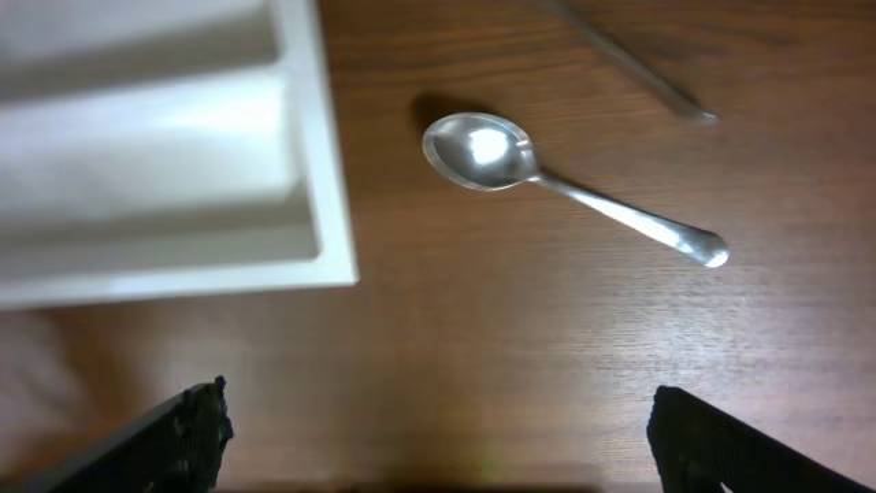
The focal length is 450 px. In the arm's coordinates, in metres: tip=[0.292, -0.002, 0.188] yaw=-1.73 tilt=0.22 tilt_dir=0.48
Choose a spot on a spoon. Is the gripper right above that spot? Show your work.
Spoon: at (475, 144)
Going straight down, the gripper lands at: (476, 223)
Offset right in the picture: about -0.001 m
Offset up in the picture: about 0.049 m
Picture right, in the arm's axes = (cos(yaw), sin(yaw)) = (cos(-1.73), sin(-1.73)) = (-0.159, -0.987)
Picture up, in the arm's axes = (-sin(yaw), cos(yaw)) = (0.987, -0.159)
Move = offset right * picture right + offset up * picture up = -0.001 * (-0.159, -0.987) + 0.049 * (0.987, -0.159) = (0.049, -0.007) m
Target = tip + move = (0.292, -0.002) + (0.049, -0.007) = (0.341, -0.009) m
Length of the move = sqrt(0.049^2 + (-0.007)^2) = 0.049 m
Lined up (within 0.02 m)? 0.049 >= 0.02, so no
